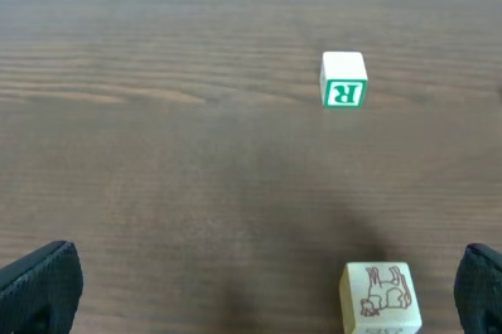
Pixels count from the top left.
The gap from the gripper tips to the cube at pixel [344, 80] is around twenty-two centimetres.
